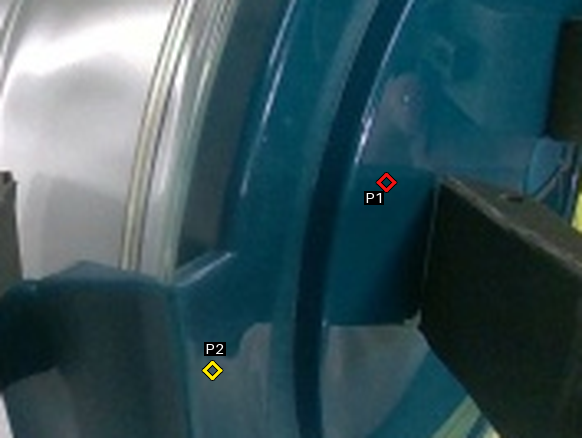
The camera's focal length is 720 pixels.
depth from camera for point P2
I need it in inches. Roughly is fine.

3

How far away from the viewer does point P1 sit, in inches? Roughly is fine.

4

